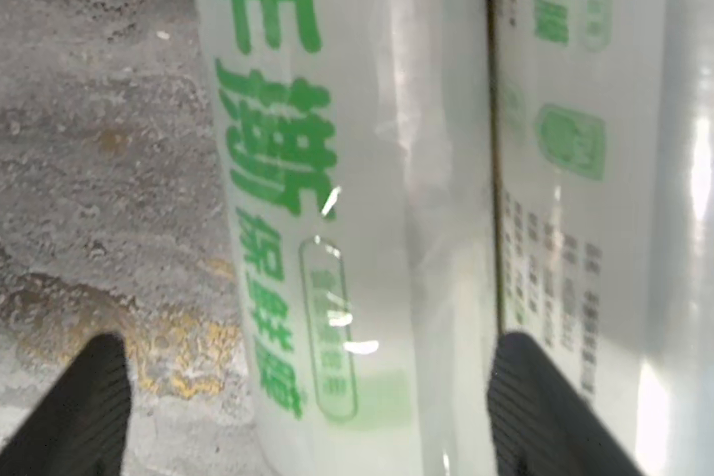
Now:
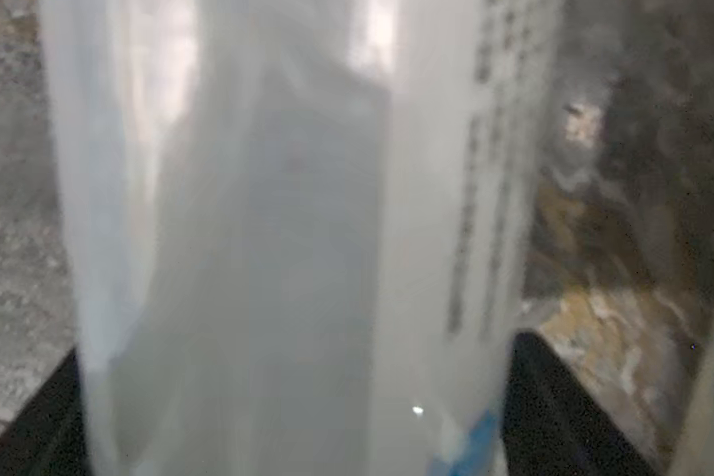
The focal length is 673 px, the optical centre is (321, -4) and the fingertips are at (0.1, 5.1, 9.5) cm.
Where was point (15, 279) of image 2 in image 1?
[36, 146]
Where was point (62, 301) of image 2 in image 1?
[72, 156]
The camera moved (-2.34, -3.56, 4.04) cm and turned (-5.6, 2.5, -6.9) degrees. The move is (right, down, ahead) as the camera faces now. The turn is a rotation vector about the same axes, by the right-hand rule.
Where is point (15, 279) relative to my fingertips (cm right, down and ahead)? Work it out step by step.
Match in image 1: (36, 146)
Lens distortion: small
Without the rotation = (36, 146) rotated by (5.6, -2.5, 6.9) degrees = (-7, 44)
Disparity in y = 44 - 279 = -235 px
Pixels from centre = 44 - (-4) = 48 px
Depth = (focal length * move down - pixels from centre * move ahead) / disparity = (673 * (-3.56) - 48 * 4.04) / (-235) = (-2395.88 - 193.92) / (-235) = -2589.8 / (-235) = 11.0 cm
Right of the camera ≈ -5.0 cm
Down from the camera ≈ 4.3 cm
Offset = (right, down, depth) - fingertips = (-5.0, 4.3, 11.0) - (0.1, 5.1, 9.5) = (-5.1, -0.8, 1.5) cm
If I closed now, would that point be between the fingertips? no
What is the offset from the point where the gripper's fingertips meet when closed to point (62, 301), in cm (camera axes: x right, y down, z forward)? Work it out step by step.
Match in image 1: (72, 156)
Lens distortion: small
Without the rotation = (72, 156) rotated by (5.6, -2.5, 6.9) degrees = (29, 58)
Disparity in y = 58 - 301 = -243 px
Pixels from centre = 58 - (-4) = 62 px
Depth = (focal length * move down - pixels from centre * move ahead) / disparity = (673 * (-3.56) - 62 * 4.04) / (-243) = (-2395.88 - 250.48) / (-243) = -2646.36 / (-243) = 10.9 cm
Right of the camera ≈ -4.2 cm
Down from the camera ≈ 4.6 cm
Offset = (right, down, depth) - fingertips = (-4.2, 4.6, 10.9) - (0.1, 5.1, 9.5) = (-4.3, -0.5, 1.4) cm
If I closed now, would that point be between the fingertips? maybe
